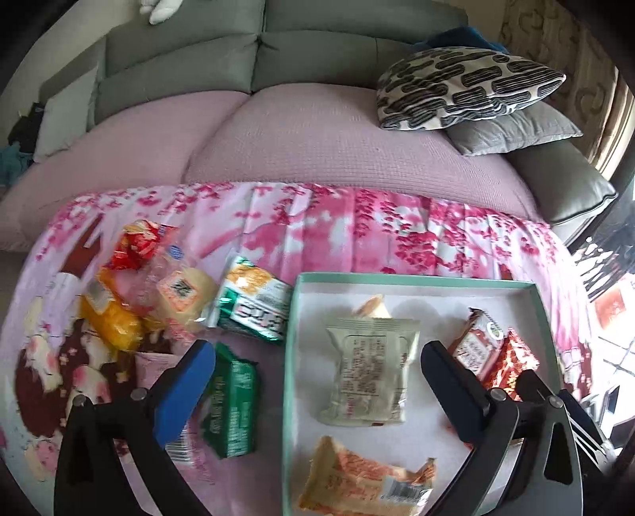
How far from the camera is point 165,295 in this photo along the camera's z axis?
16.9cm

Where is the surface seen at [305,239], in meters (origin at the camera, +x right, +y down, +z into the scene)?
(-0.011, -0.036, 0.256)

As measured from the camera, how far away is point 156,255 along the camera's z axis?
0.183 m

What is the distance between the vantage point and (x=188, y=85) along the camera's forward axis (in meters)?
0.571

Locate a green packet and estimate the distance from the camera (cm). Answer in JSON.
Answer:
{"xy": [232, 401], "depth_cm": 13.5}

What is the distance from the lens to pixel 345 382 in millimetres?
156

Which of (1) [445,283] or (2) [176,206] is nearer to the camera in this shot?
(1) [445,283]

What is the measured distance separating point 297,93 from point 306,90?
44 millimetres

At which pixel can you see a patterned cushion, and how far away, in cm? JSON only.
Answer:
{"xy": [464, 87], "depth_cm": 28.4}

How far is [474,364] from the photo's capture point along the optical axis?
165mm

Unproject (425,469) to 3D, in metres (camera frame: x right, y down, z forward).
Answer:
(0.079, 0.143, 0.121)

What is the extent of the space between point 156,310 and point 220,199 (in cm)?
17.0

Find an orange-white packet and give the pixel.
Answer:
(357, 482)

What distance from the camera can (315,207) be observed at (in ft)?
0.934

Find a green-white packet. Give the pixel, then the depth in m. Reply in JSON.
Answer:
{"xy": [254, 302], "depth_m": 0.180}

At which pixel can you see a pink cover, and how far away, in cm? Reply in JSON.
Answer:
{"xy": [318, 139], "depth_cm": 36.4}

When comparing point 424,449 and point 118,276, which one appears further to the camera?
point 118,276

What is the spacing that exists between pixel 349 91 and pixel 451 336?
666 millimetres

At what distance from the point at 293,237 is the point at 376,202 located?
0.121 m

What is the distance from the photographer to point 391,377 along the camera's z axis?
5.86 inches

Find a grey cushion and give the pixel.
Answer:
(512, 131)

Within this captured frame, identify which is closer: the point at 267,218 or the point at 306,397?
the point at 306,397

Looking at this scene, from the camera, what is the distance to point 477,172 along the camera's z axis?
0.362 m
